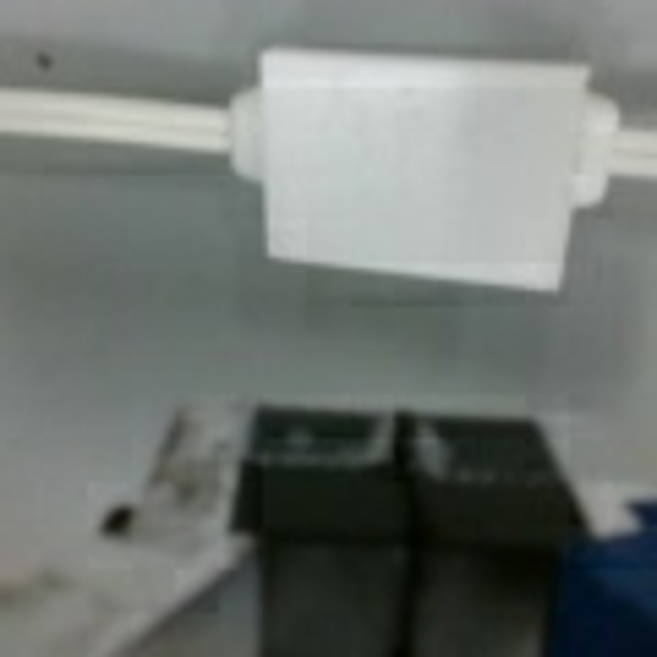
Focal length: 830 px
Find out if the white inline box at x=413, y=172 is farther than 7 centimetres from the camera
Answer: Yes.
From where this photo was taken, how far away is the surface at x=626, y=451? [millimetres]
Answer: 165 millimetres.
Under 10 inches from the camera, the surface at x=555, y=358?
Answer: Yes.
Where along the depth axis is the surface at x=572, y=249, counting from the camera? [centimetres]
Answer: 14.8 centimetres.
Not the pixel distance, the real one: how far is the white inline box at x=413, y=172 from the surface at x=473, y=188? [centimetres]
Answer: 0.9 centimetres.
